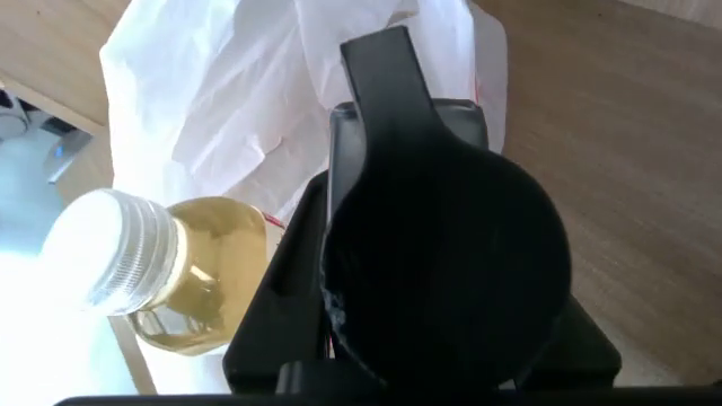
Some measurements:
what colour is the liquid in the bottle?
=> pale amber yellow
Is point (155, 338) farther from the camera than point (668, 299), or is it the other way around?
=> point (668, 299)
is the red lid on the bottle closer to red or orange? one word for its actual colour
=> White
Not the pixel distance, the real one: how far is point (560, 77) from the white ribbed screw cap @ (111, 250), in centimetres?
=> 28.7
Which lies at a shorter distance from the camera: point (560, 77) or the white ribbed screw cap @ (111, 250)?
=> white ribbed screw cap @ (111, 250)
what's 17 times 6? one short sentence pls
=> 17 times 6 is 102.
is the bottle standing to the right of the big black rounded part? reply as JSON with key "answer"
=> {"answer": "no"}
